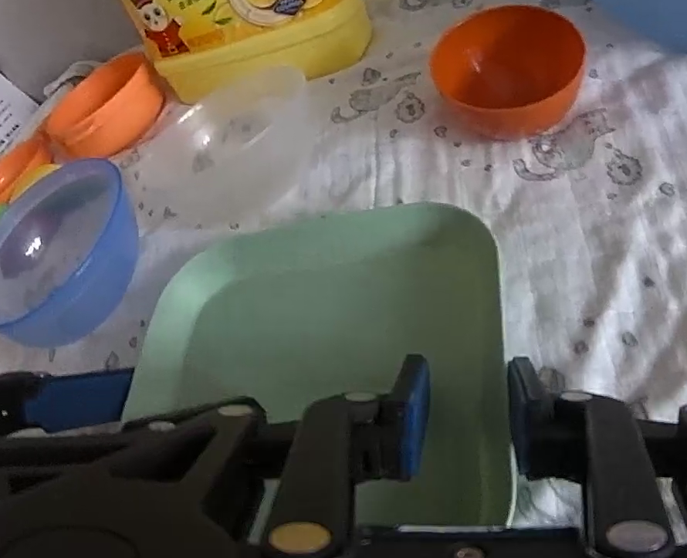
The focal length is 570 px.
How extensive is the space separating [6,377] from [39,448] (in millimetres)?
76

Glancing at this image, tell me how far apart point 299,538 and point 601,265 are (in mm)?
156

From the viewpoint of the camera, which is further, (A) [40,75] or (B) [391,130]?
(A) [40,75]

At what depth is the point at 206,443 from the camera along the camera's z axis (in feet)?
0.29

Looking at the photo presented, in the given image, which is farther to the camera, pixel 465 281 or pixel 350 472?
pixel 465 281

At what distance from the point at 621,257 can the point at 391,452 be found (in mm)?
121

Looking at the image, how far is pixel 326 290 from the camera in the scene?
199 millimetres

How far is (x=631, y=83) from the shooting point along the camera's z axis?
0.22m

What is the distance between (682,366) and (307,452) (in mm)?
125

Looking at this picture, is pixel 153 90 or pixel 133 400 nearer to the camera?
pixel 133 400

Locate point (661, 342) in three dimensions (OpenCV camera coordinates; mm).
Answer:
(96, 21, 156)

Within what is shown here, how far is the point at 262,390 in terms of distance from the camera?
0.19m

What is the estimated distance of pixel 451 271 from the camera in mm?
180

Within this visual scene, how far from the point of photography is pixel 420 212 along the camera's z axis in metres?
0.19

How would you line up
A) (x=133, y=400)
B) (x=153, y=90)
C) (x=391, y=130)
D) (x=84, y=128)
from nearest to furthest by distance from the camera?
(x=133, y=400) → (x=391, y=130) → (x=84, y=128) → (x=153, y=90)

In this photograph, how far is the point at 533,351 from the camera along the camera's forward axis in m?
0.17

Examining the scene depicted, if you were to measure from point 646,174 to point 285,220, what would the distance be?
15.7cm

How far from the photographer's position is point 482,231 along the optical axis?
0.17 meters

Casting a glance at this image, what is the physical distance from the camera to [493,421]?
0.484ft

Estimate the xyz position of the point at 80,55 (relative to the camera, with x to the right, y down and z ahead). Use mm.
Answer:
(-302, -233, 553)

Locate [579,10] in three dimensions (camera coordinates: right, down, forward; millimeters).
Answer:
(124, -147, 269)

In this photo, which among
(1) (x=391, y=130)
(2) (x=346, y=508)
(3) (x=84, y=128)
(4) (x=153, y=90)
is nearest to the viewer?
(2) (x=346, y=508)

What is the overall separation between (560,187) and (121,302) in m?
0.21
